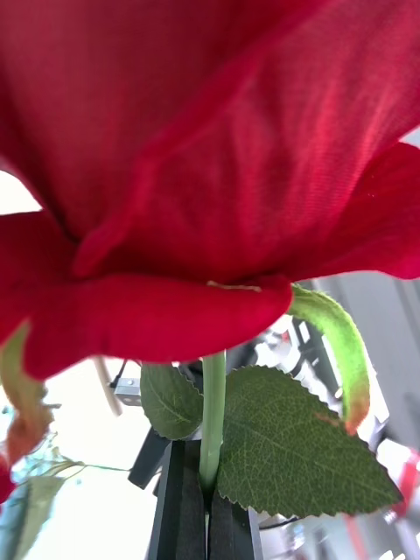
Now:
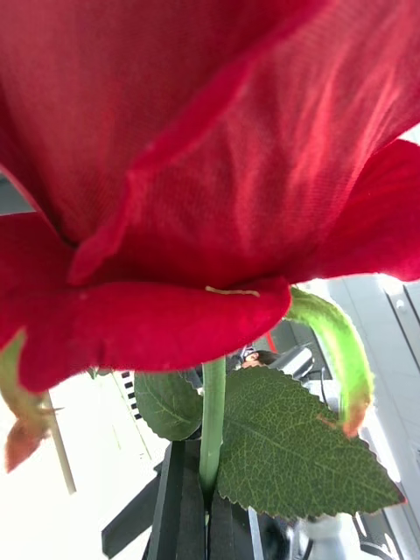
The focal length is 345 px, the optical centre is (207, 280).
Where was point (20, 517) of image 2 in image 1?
[89, 428]
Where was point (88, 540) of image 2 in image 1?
[132, 449]
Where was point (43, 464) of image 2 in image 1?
[97, 393]
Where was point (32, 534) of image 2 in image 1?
[97, 440]
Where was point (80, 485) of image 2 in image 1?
[123, 410]
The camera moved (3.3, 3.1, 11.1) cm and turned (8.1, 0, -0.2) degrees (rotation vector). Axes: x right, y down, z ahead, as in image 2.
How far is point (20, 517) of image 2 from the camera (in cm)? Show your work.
In image 1: (89, 428)
Lens distortion: too large to triangulate
Depth by eye ≈ 42.6 cm
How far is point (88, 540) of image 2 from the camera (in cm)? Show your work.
In image 1: (132, 449)
Lens distortion: too large to triangulate
Depth by eye ≈ 55.4 cm
